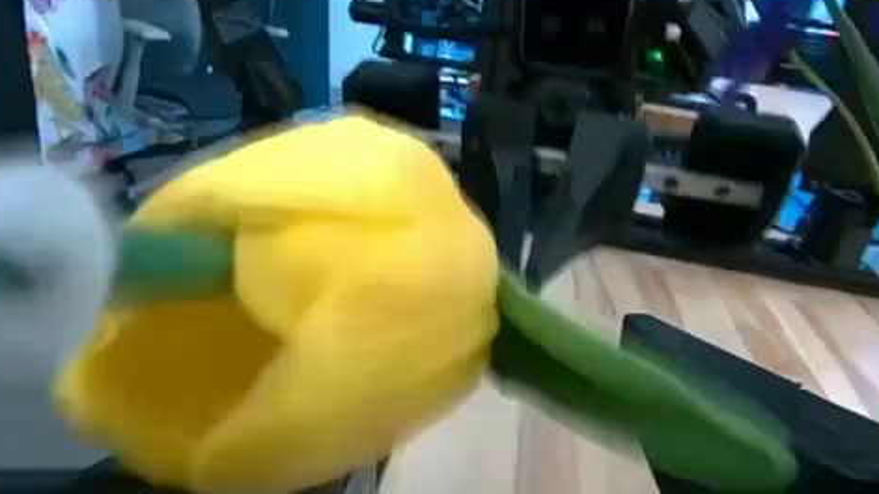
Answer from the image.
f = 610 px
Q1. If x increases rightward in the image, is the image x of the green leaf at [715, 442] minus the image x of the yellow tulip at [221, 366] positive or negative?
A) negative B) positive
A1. B

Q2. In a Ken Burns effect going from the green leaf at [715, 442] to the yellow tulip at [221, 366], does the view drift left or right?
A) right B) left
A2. B

